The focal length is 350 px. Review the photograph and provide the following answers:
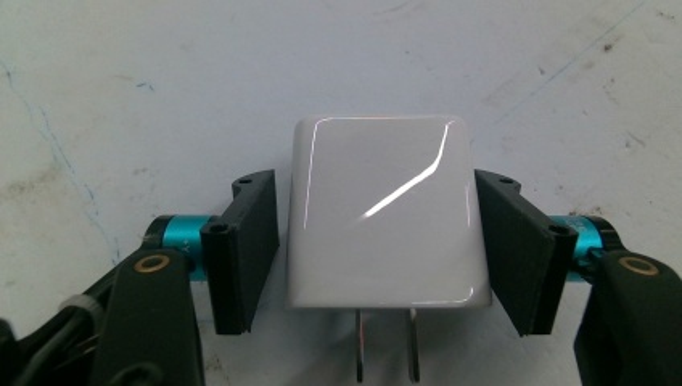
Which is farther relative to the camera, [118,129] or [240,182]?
[118,129]

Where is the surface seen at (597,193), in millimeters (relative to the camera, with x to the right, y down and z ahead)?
(83, 0, 113)

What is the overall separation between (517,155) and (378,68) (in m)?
0.058

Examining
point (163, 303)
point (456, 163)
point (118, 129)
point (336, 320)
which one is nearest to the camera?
point (163, 303)

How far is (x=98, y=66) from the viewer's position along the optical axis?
132 mm

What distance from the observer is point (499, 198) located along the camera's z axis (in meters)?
0.077

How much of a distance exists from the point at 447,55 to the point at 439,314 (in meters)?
0.095

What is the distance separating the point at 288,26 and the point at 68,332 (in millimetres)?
123

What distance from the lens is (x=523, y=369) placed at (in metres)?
0.095

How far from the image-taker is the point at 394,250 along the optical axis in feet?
0.234

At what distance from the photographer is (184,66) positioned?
5.20 inches

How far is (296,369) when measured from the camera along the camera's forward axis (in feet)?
0.312

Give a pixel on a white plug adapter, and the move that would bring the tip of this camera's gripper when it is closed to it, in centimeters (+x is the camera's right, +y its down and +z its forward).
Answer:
(383, 234), offset (-0.1, 0.1, -4.1)

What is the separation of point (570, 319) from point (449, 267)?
5.5cm

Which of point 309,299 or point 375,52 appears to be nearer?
point 309,299

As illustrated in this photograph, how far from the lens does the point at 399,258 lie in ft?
0.232

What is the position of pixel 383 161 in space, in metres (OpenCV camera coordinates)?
(0.009, -0.007, 0.079)

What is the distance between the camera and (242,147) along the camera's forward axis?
120mm
